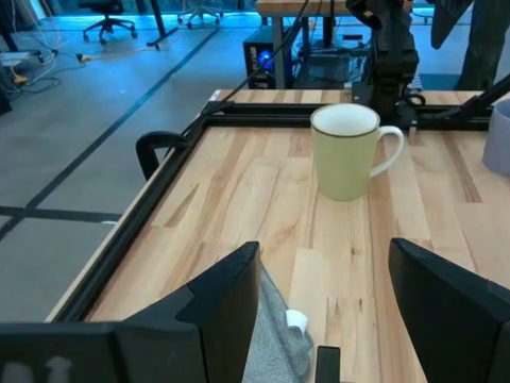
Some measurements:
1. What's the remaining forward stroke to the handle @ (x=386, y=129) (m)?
0.397
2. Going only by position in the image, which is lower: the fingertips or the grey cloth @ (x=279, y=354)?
the grey cloth @ (x=279, y=354)
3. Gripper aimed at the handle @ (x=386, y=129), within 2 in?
no
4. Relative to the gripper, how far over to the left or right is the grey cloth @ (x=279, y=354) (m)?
0.022 to the left
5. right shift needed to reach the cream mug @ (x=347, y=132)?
yes
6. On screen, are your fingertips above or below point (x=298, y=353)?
above
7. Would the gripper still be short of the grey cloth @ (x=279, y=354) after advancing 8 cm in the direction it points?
yes
